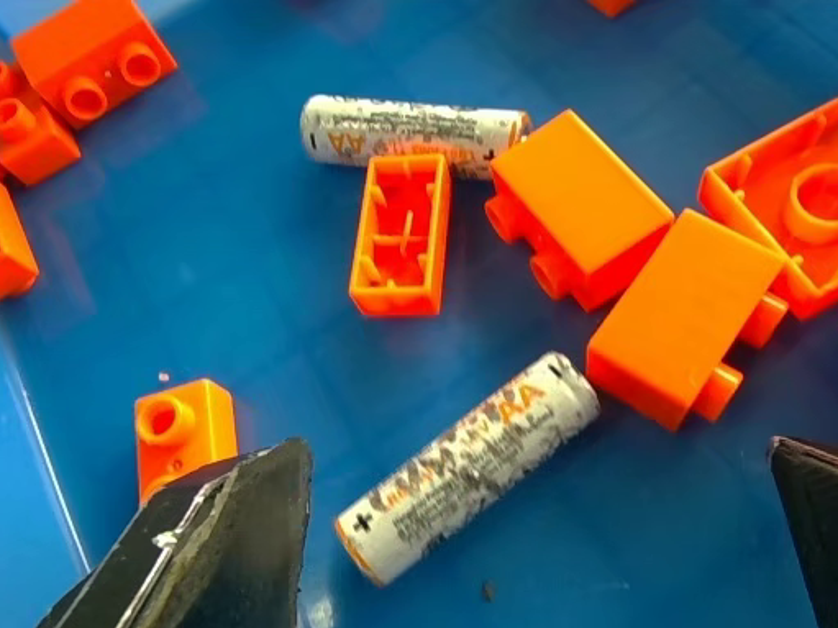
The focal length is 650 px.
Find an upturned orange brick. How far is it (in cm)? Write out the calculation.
Position in the image: (399, 228)
Edge pixels: (393, 314), (409, 153)
Apparent size = sqrt((409 - 393)^2 + (314 - 153)^2) = 162 px
Physical size: about 3.3 cm
Distance from the camera = focal length * physical size / apparent size = 650 * 3.3 / 162 = 13.2 cm
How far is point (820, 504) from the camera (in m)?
0.08
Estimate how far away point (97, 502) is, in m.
0.13
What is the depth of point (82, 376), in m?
0.14
